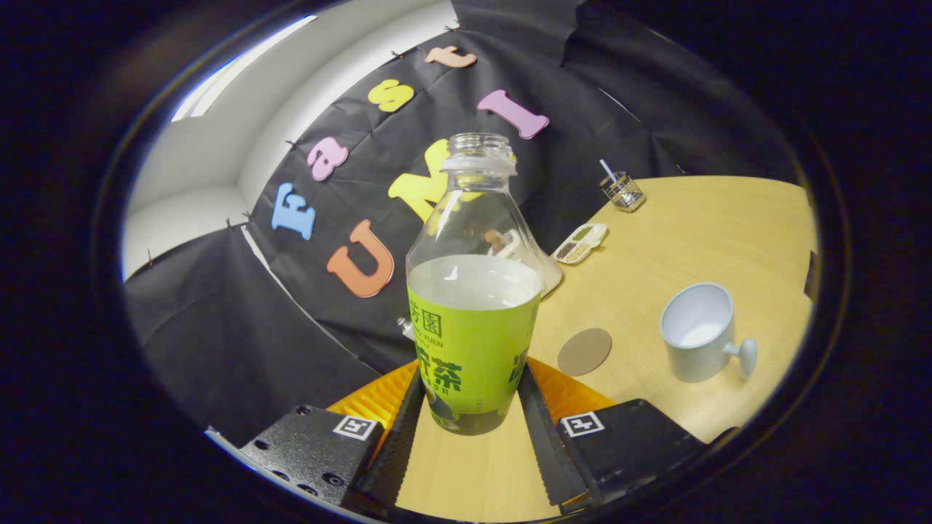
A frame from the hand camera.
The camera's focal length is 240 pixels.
> How wide must the gripper open to fit around the bottle?
That'd be about 5.6 cm.
> So how far away from us is the bottle in this picture?
About 8.5 cm from the camera.
